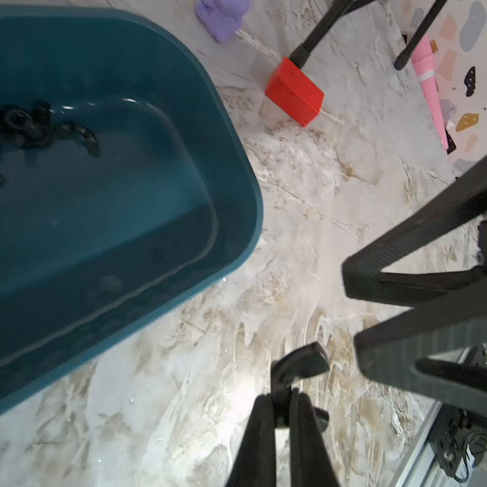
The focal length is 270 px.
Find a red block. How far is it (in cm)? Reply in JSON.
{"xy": [291, 88], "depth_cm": 27.7}
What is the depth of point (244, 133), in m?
0.273
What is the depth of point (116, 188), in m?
0.203
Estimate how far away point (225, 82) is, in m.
0.268
